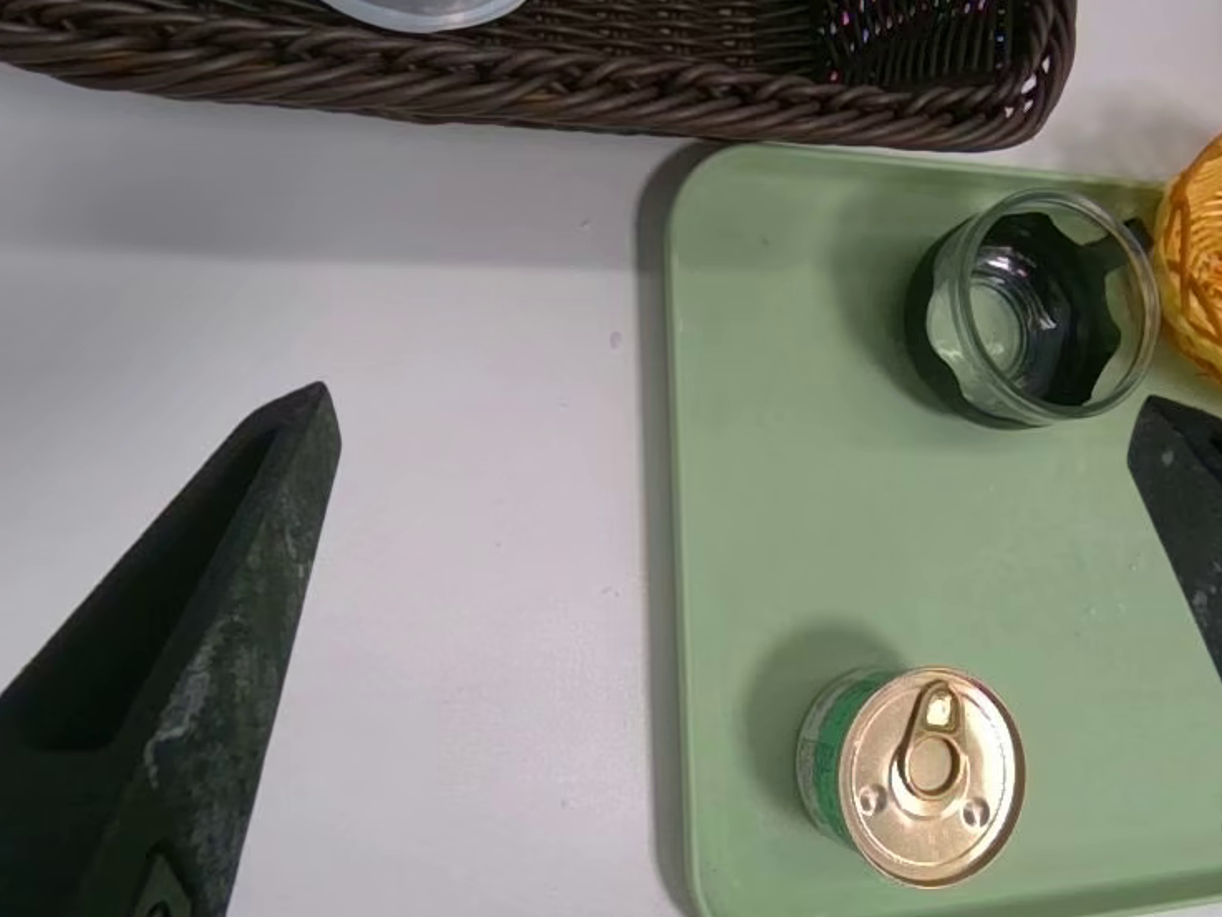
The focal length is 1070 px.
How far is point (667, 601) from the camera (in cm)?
34.7
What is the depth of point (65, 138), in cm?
31.1
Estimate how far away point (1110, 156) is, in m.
0.42
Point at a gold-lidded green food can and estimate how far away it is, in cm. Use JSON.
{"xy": [911, 755], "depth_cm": 32.5}
